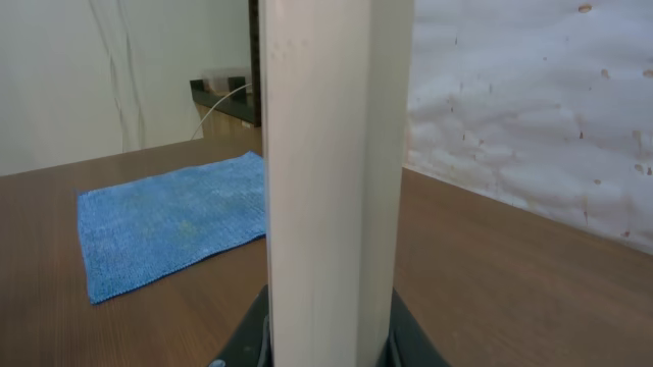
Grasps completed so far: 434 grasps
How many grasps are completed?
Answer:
434 grasps have been completed so far.
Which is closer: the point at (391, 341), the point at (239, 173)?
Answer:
The point at (391, 341).
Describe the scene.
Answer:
A tall, pale object fills the middle of the view, with dark gripper parts at the bottom edge. Behind it, a blue cloth lies on a brown wooden surface. A white, spotted covering hangs on the right, and a plain pale wall is on the left.
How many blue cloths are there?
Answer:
There is one blue cloth.
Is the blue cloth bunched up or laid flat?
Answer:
The blue cloth is laid flat.
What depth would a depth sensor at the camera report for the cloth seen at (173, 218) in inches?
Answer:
18 inches.
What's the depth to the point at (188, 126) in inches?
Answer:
62 inches.
